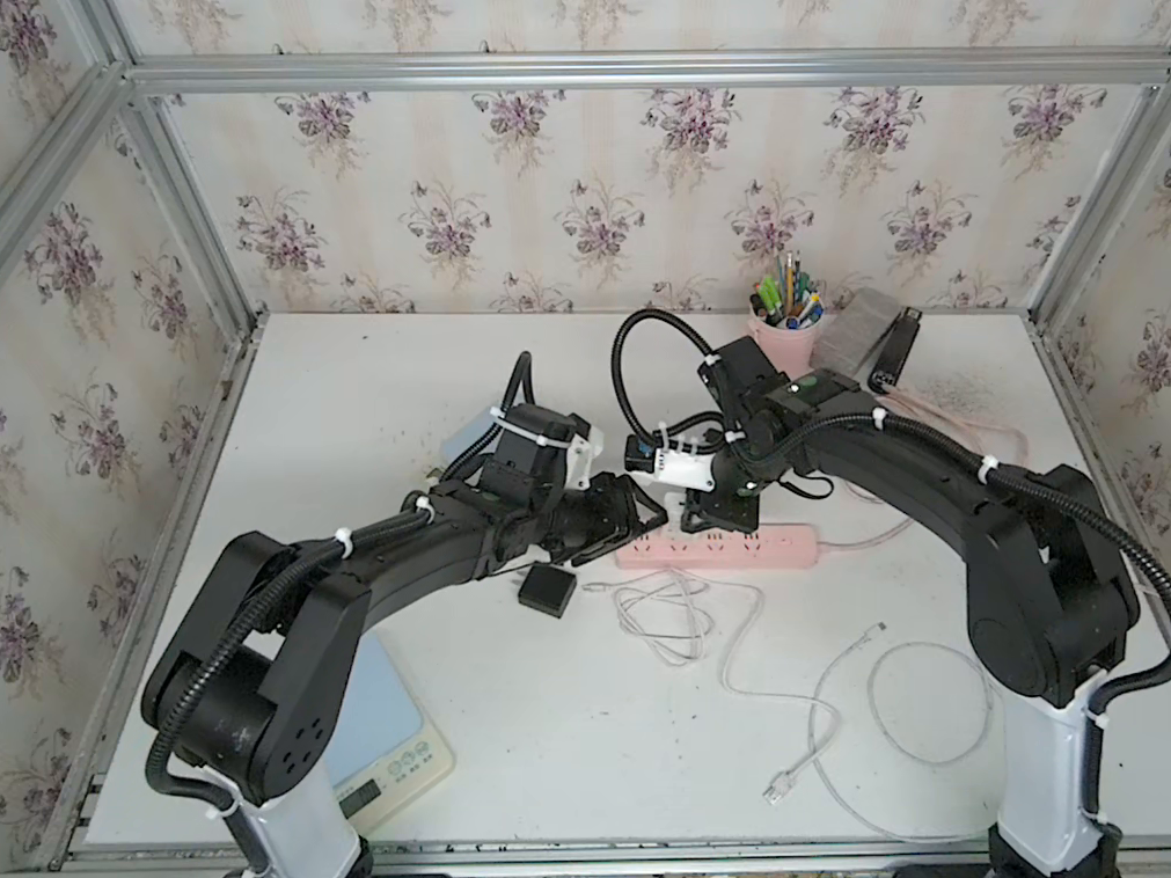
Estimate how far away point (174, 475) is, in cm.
108.6
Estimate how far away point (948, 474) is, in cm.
57.2
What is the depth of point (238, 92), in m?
1.00
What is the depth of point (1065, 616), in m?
0.53
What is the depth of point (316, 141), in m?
1.04
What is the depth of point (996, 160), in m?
1.08
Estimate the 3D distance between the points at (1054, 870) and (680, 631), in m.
0.39
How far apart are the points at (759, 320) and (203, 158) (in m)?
0.72
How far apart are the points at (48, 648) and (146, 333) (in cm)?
37.7
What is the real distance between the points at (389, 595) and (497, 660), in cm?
36.4
